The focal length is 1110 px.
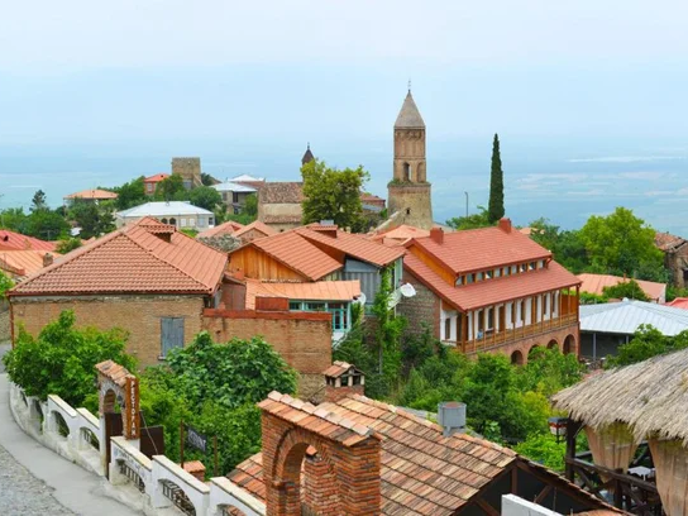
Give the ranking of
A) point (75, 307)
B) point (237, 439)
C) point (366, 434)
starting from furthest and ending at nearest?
point (75, 307), point (237, 439), point (366, 434)

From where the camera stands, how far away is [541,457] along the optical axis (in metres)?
22.5

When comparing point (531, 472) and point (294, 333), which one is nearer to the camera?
point (531, 472)

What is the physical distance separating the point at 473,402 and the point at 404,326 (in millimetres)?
11803

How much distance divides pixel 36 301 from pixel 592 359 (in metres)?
27.1

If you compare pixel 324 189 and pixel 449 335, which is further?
pixel 324 189

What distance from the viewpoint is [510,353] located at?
1731 inches

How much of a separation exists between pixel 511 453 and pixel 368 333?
901 inches

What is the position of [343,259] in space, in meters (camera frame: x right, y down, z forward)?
(-0.02, 0.06, 36.22)

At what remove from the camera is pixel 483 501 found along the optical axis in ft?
40.5

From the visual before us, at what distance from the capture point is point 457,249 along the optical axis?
44360mm

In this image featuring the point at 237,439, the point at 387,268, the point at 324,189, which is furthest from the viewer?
the point at 324,189

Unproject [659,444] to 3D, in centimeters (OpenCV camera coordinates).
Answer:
(396, 234, 1388)

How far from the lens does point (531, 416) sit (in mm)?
27876

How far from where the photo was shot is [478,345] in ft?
137

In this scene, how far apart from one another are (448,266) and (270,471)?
30998 millimetres

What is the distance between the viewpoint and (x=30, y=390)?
850 inches

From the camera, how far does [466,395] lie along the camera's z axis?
27.6 metres

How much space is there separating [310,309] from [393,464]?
62.3 feet

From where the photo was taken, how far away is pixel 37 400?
2170 centimetres

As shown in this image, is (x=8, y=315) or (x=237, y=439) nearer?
(x=237, y=439)

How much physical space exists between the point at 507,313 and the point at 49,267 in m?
21.6

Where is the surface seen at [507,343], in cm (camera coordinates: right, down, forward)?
(646, 337, 4362)
